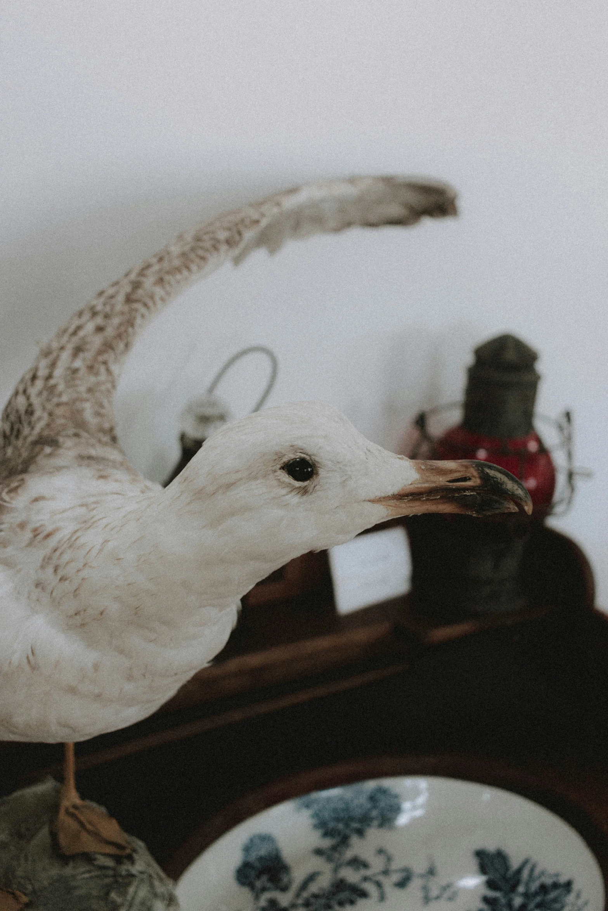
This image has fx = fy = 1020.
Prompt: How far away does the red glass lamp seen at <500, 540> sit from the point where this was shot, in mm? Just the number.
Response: 794

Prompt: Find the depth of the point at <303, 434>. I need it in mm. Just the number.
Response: 449

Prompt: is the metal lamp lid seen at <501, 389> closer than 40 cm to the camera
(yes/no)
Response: no

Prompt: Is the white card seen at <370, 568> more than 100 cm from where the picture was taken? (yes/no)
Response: no

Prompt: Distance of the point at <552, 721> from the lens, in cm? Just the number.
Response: 82.1

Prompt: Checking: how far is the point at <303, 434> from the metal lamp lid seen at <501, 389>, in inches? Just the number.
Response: 15.1

